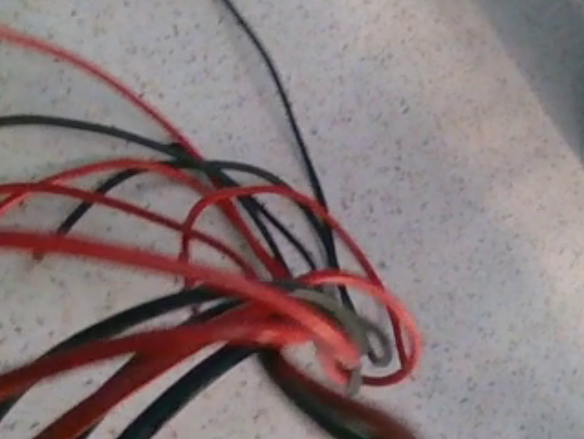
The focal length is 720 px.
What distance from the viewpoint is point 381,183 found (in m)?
0.338

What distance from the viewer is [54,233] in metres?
0.228

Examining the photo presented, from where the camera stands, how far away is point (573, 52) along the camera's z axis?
539 mm

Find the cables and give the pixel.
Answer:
(222, 293)

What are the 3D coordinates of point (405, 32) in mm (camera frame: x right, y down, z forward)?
(64, -107, 410)

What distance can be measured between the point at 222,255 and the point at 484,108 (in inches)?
8.90

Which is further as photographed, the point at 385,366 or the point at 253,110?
the point at 253,110

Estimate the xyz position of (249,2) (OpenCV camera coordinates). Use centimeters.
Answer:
(-2.0, -10.2, 33.8)

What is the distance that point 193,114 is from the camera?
0.939ft

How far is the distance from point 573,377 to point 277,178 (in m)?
0.191

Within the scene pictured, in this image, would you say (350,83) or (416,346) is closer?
(416,346)

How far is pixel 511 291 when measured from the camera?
363 millimetres

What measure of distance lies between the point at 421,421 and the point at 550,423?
86 mm

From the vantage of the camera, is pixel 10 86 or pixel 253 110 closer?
pixel 10 86

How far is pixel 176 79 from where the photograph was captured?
289 mm

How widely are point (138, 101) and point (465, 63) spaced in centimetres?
23.7

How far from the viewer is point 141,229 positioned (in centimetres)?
24.9

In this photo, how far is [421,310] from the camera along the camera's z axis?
0.317 m
